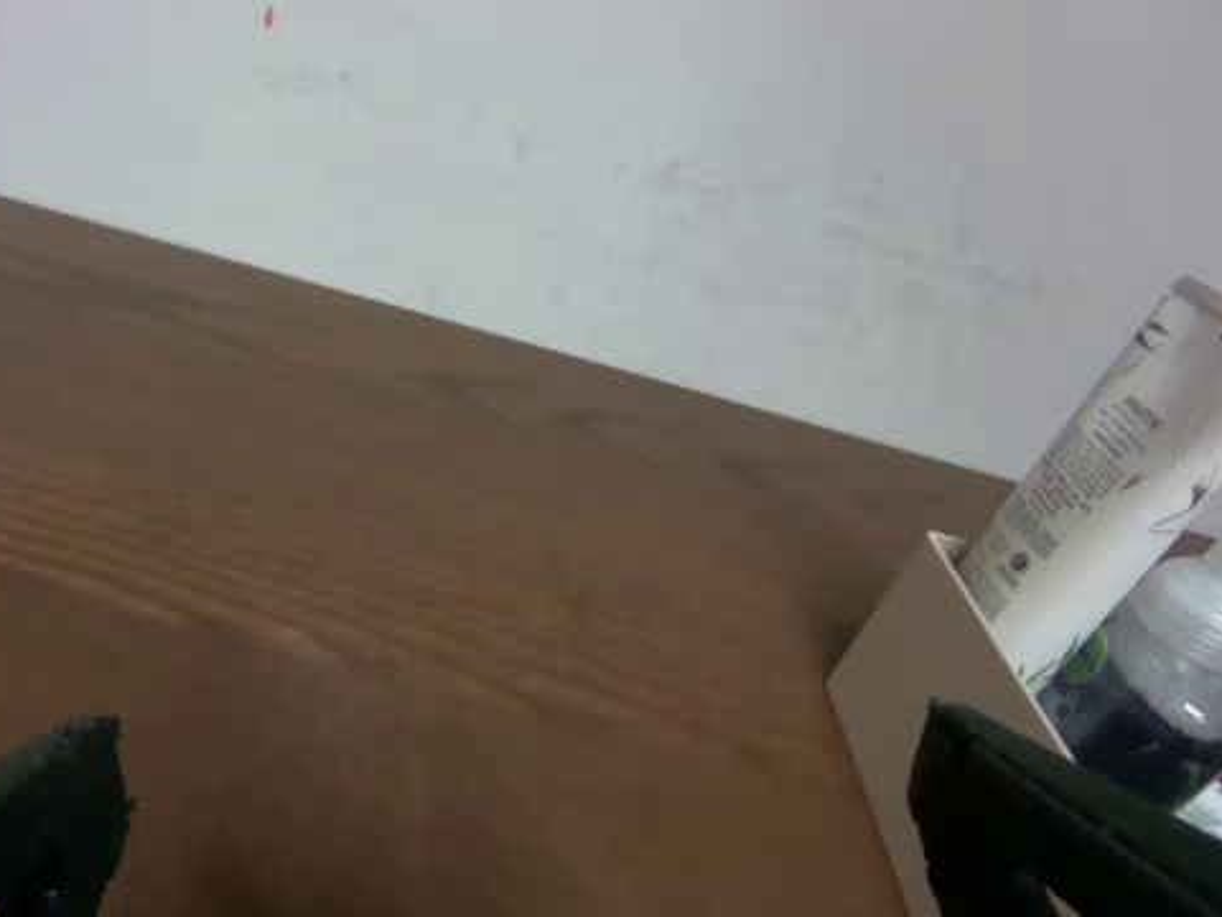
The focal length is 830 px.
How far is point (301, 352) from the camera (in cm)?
51.7
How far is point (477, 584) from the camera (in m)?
0.377
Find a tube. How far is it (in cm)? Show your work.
Pixel: (1205, 380)
Edge pixels: (1067, 425), (1184, 526)
Size in pixels = sqrt((1184 - 1067)^2 + (526 - 425)^2) = 155 px
Actual size: about 5.3 cm
Depth = focal length * actual size / size in pixels = 830 * 5.3 / 155 = 28.4 cm
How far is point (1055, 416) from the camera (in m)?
0.620
